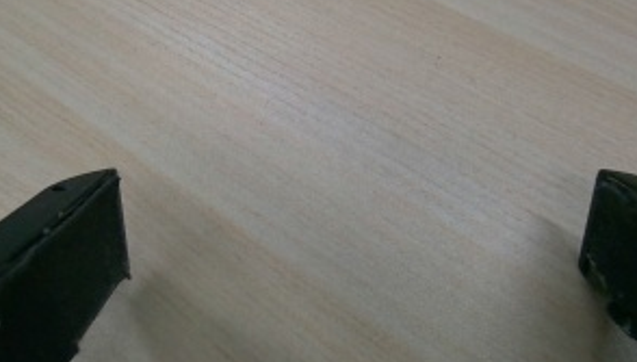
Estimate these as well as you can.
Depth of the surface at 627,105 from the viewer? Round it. about 11 centimetres
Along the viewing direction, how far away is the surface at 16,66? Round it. about 13 centimetres
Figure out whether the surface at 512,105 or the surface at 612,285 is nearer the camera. the surface at 612,285
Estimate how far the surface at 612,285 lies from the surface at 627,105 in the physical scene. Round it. about 6 centimetres
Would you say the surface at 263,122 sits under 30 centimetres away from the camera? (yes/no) yes
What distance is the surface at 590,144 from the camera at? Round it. about 11 centimetres
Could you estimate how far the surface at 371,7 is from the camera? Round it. about 13 centimetres
